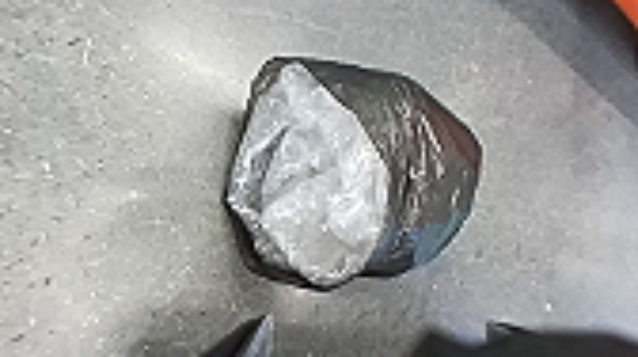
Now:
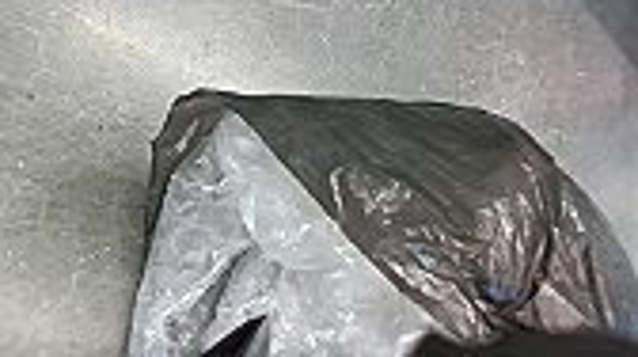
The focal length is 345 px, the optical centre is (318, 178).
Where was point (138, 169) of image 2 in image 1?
[238, 103]
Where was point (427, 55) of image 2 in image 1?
[402, 60]
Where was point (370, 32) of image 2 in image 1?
[364, 45]
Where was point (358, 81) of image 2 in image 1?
hidden
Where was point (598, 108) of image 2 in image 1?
[546, 108]
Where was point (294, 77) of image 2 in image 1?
hidden
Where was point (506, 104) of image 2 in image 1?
[460, 96]
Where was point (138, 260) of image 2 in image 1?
[235, 147]
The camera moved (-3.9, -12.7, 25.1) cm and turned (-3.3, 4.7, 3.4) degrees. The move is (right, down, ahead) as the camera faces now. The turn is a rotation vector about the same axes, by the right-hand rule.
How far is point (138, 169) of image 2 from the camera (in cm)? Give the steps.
In image 1: (238, 103)
Lens distortion: small
Corrected for the turn = (238, 103) rotated by (3.3, -4.7, -3.4) degrees = (201, 86)
Disparity in y = 86 − 169 = -83 px
Pixels from centre = 86 − 178 = -92 px
Depth = (focal length × move down − pixels from centre × move ahead) / disparity = (345 × (-12.7) − (-92) × 25.1) / (-83) = (-4381.5 − (-2309.2)) / (-83) = -2072.3 / (-83) = 25.0 cm
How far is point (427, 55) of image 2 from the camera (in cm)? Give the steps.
In image 1: (402, 60)
Lens distortion: small
Corrected for the turn = (402, 60) rotated by (3.3, -4.7, -3.4) degrees = (366, 35)
Disparity in x = 366 − 427 = -61 px
Pixels from centre = 366 − 318 = 48 px
Depth = (focal length × move right − pixels from centre × move ahead) / disparity = (345 × (-3.9) − 48 × 25.1) / (-61) = (-1345.5 − 1204.8) / (-61) = -2550.3 / (-61) = 41.8 cm
